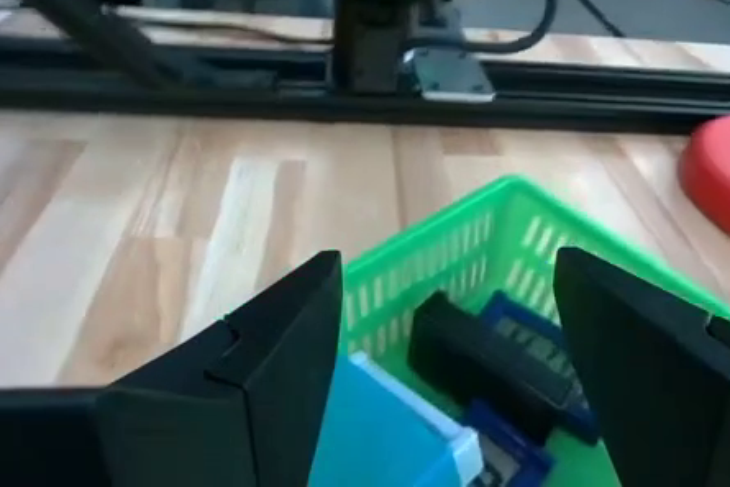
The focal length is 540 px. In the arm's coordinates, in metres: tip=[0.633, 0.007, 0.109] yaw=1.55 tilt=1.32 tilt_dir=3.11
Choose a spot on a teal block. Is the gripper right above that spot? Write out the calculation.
Teal block: pixel (389, 422)
Where the gripper would land: (436, 467)
Error right in the picture ~ -0.014 m
Error up in the picture ~ 0.013 m
Picture right, in the arm's axes = (cos(yaw), sin(yaw)) = (cos(1.55), sin(1.55)) = (0.021, 1.000)
Picture up, in the arm's axes = (-sin(yaw), cos(yaw)) = (-1.000, 0.021)
Move = error right * picture right + error up * picture up = -0.014 * (0.021, 1.000) + 0.013 * (-1.000, 0.021) = (-0.013, -0.014) m
Target = tip + move = (0.633, 0.007) + (-0.013, -0.014) = (0.620, -0.007) m
Distance to move = sqrt((-0.013)**2 + (-0.014)**2) = 0.019 m
Lined up (within 0.02 m)? 0.019 < 0.02, so yes
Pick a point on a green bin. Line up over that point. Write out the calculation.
Green bin: pixel (499, 213)
Where the gripper would land: (436, 467)
Error right in the picture ~ 0.030 m
Error up in the picture ~ 0.111 m
Picture right, in the arm's axes = (cos(yaw), sin(yaw)) = (cos(1.55), sin(1.55)) = (0.021, 1.000)
Picture up, in the arm's axes = (-sin(yaw), cos(yaw)) = (-1.000, 0.021)
Move = error right * picture right + error up * picture up = 0.030 * (0.021, 1.000) + 0.111 * (-1.000, 0.021) = (-0.110, 0.032) m
Target = tip + move = (0.633, 0.007) + (-0.110, 0.032) = (0.523, 0.039) m
Distance to move = sqrt((-0.110)**2 + 0.032**2) = 0.115 m
Already lined up (within 0.02 m)? 0.115 >= 0.02, so no
